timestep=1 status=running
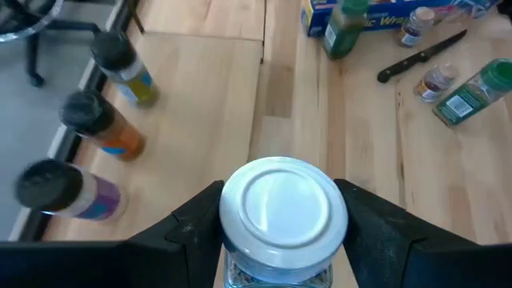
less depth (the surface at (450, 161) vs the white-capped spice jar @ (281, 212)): The white-capped spice jar @ (281, 212).
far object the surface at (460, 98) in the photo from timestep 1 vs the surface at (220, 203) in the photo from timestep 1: The surface at (460, 98) in the photo from timestep 1.
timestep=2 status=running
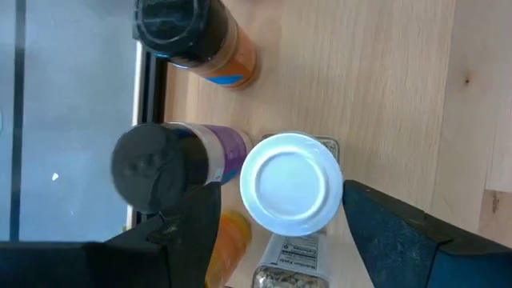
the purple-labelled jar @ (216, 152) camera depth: 0.150 m.
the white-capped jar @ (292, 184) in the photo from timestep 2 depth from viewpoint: 0.109 m.
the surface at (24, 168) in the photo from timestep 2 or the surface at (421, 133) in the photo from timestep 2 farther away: The surface at (24, 168) in the photo from timestep 2.
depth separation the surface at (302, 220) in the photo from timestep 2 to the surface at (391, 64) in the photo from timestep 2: 0.088 m.
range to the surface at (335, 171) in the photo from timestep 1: 0.382 m.
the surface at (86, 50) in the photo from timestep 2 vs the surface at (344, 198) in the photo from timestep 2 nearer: The surface at (344, 198) in the photo from timestep 2.
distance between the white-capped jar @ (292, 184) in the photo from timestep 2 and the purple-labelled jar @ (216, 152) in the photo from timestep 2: 0.057 m.
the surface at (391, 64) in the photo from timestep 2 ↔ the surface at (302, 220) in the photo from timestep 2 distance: 0.152 m.
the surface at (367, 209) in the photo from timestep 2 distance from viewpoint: 0.086 m.
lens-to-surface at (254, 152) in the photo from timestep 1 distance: 0.392 m.
